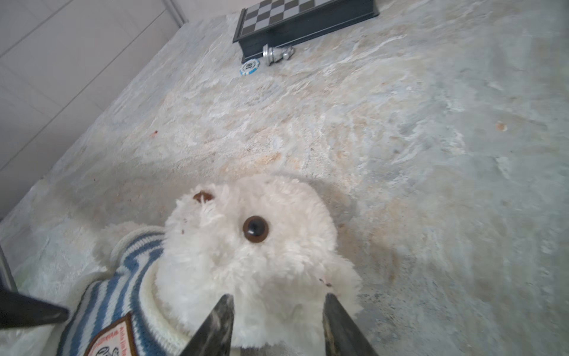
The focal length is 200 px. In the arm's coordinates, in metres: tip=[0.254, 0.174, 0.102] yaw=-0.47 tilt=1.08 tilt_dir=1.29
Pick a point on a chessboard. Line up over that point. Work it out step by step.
Chessboard: pixel (277, 22)
Spot straight below the gripper: (283, 309)
Error right in the picture ≈ -0.002 m
Error up in the picture ≈ 0.408 m
Picture right, in the arm's axes = (cos(yaw), sin(yaw)) = (cos(-0.47), sin(-0.47)) = (0.892, -0.453)
Picture up, in the arm's axes = (-sin(yaw), cos(yaw)) = (0.453, 0.892)
Move = error right × picture right + error up × picture up = -0.002 × (0.892, -0.453) + 0.408 × (0.453, 0.892) = (0.183, 0.365) m
Goal = tip + move = (0.254, 0.174) + (0.183, 0.365) = (0.437, 0.539) m
Length of the move = √(0.183² + 0.365²) = 0.408 m
Lined up before the move (within 0.02 m)? 0.408 ≥ 0.02, so no
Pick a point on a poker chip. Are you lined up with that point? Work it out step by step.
Poker chip: pixel (249, 66)
Spot straight below the gripper: (283, 309)
Error right in the picture ≈ -0.070 m
Error up in the picture ≈ 0.388 m
Picture right, in the arm's axes = (cos(yaw), sin(yaw)) = (cos(-0.47), sin(-0.47)) = (0.892, -0.453)
Picture up, in the arm's axes = (-sin(yaw), cos(yaw)) = (0.453, 0.892)
Move = error right × picture right + error up × picture up = -0.070 × (0.892, -0.453) + 0.388 × (0.453, 0.892) = (0.113, 0.378) m
Goal = tip + move = (0.254, 0.174) + (0.113, 0.378) = (0.367, 0.552) m
Length of the move = √(0.113² + 0.378²) = 0.395 m
Lined up (within 0.02 m)? 0.395 ≥ 0.02, so no
